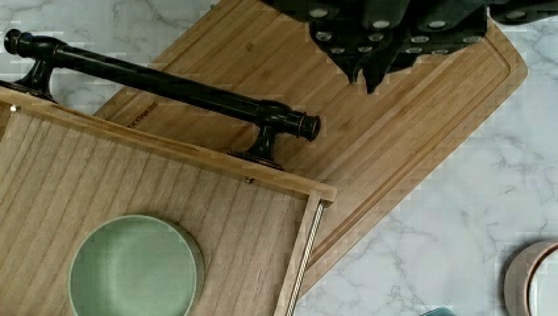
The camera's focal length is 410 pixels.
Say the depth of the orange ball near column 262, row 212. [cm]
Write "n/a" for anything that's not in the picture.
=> n/a
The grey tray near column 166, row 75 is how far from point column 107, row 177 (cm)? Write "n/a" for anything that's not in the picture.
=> n/a
At which pixel can you see a green bowl, and how far away, in cm? Write "n/a" for anything that's not in the picture.
=> column 134, row 266, 40.4 centimetres
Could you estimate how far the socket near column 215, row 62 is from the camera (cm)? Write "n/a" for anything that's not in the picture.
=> n/a
Measure how far the cutting board near column 421, row 119 and point column 73, row 177 are from each other. [cm]
Write "n/a" for anything that's not in the picture.
=> I get 36.5 centimetres.
